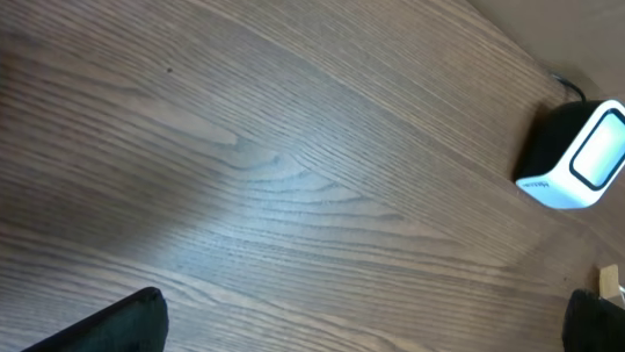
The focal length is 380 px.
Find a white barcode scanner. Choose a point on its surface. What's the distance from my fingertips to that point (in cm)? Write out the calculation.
Where the fingertips would meet: at (356, 310), depth ≈ 9.5 cm
White barcode scanner: at (586, 138), depth ≈ 41.3 cm
Forward = object depth - fingertip depth = 41.3 - 9.5 = 31.8 cm
Right of the fingertips ≈ 25.0 cm
Down from the fingertips ≈ -7.6 cm
Distance = sqrt(forward^2 + right^2 + down^2) = sqrt(31.8^2 + 25.0^2 + (-7.6)^2) = 41.2 cm
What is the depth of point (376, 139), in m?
0.383
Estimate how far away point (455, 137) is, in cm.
42.8
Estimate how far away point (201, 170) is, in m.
0.310
